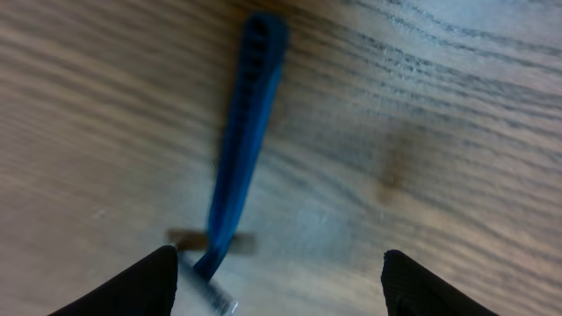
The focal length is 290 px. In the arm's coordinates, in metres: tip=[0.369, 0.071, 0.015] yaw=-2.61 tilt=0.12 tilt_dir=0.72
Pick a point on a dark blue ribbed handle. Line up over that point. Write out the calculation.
Dark blue ribbed handle: at (266, 30)
Spot straight below the gripper: (286, 215)
Offset right in the image ≈ -0.006 m
Offset up in the image ≈ 0.069 m
Image right, in the arm's axes = (cos(yaw), sin(yaw)) = (cos(-2.61), sin(-2.61)) = (-0.862, -0.507)
Image up, in the arm's axes = (-sin(yaw), cos(yaw)) = (0.507, -0.862)
Move = offset right × image right + offset up × image up = -0.006 × (-0.862, -0.507) + 0.069 × (0.507, -0.862) = (0.040, -0.056) m
Target = tip + move = (0.369, 0.071) + (0.040, -0.056) = (0.409, 0.015) m
Length of the move = √(0.040² + (-0.056)²) = 0.069 m
Lined up before the move (within 0.02 m)? 0.069 ≥ 0.02, so no
